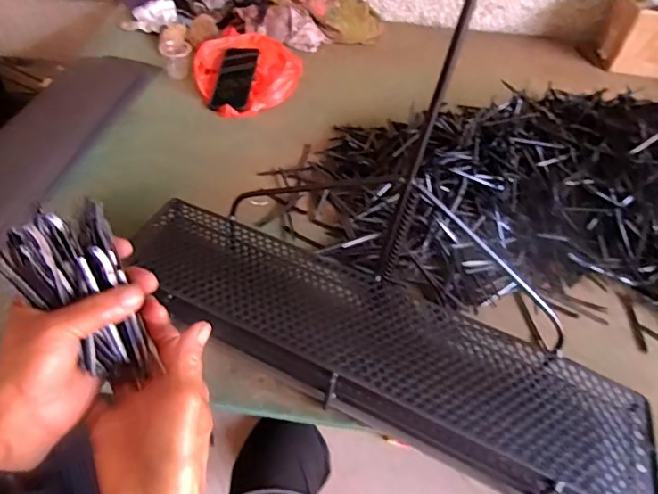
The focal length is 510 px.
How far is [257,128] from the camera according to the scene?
3.002 ft

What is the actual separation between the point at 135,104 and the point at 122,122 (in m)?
0.057

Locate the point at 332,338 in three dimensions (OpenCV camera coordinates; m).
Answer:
(0.001, 0.097, 0.576)

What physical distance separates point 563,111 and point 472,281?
366 mm

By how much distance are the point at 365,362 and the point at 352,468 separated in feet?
2.072

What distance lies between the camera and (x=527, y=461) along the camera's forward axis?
52.0cm

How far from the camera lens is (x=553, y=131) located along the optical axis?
81.3cm

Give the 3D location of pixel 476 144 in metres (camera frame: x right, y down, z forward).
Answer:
(0.229, -0.165, 0.816)

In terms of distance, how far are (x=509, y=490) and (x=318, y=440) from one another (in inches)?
10.32

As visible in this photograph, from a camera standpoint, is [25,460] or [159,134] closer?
[25,460]

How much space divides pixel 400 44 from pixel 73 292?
3.427 ft

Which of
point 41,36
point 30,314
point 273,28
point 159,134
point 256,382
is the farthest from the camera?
point 41,36

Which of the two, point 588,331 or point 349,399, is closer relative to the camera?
point 349,399

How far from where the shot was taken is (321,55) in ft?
3.616

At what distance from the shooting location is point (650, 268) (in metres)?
0.777

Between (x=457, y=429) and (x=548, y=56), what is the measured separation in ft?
3.361

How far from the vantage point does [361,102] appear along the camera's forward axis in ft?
3.269

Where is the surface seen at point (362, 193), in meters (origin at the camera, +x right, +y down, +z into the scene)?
(0.051, -0.089, 0.817)

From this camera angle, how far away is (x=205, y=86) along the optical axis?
94.8 cm

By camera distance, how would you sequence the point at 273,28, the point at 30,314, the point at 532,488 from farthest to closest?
the point at 273,28, the point at 532,488, the point at 30,314

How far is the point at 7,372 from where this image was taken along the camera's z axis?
0.909 ft

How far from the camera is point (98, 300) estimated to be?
0.301m
